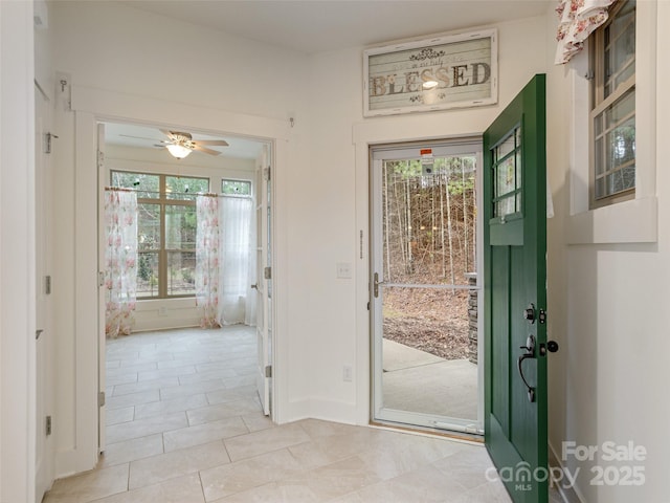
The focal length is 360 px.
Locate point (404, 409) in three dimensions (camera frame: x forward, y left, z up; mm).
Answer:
(2809, -542, -1226)

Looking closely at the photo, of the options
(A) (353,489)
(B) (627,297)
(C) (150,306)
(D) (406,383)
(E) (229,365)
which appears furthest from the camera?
(C) (150,306)

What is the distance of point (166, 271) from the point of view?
6.00m

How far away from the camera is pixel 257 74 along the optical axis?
2.67 meters

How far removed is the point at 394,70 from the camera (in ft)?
8.64

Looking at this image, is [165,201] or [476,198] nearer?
[476,198]

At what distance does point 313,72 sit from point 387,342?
7.15 ft

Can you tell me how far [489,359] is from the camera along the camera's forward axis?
7.75 feet

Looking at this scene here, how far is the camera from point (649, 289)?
1.25m

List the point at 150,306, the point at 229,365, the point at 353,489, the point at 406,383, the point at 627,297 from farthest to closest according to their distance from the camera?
the point at 150,306
the point at 229,365
the point at 406,383
the point at 353,489
the point at 627,297

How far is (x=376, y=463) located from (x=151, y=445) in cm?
152

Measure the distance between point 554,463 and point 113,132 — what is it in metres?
5.90

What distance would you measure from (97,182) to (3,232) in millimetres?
1935

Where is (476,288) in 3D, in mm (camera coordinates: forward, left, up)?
(2600, -1022, -268)

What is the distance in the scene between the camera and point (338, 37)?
8.50ft

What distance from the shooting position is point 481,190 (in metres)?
2.58

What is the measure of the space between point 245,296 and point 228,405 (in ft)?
10.9

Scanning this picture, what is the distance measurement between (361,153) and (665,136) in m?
1.80

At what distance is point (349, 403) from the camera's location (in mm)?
2756

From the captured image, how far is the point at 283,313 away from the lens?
2.75 meters

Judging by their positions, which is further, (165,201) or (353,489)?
(165,201)

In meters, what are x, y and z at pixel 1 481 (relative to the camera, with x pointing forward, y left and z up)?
(0.56, 0.52, -0.36)

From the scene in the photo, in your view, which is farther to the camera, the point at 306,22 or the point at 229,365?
the point at 229,365
